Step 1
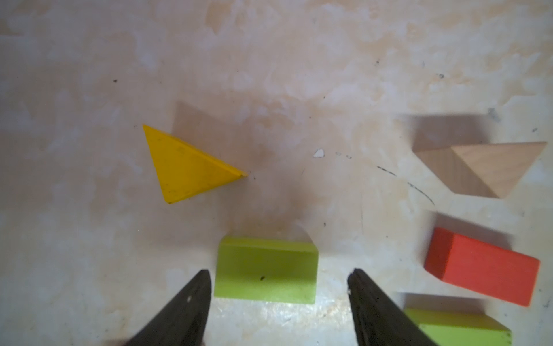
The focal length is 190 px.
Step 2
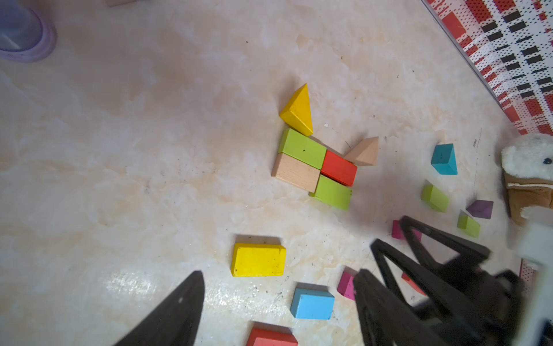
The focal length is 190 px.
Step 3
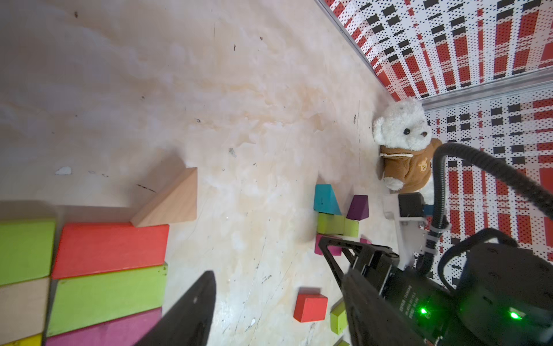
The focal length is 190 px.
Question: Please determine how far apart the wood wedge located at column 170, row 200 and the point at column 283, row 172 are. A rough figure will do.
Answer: 15 cm

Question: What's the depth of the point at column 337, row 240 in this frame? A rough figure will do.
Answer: 28 cm

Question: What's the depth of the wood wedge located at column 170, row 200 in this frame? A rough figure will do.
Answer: 15 cm

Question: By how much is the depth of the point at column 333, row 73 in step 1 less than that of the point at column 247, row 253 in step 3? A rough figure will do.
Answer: 9 cm

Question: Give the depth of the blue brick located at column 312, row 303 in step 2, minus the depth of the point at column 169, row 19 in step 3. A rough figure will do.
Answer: 7 cm

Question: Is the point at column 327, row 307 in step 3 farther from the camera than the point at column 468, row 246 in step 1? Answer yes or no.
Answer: Yes

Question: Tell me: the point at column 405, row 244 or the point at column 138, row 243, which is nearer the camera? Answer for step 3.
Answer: The point at column 138, row 243

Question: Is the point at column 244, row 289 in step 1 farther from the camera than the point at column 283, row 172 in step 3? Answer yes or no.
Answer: No

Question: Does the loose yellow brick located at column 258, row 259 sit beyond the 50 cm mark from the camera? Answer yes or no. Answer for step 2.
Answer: No

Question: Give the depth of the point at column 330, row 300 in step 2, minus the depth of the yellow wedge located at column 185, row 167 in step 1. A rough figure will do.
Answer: 16 cm

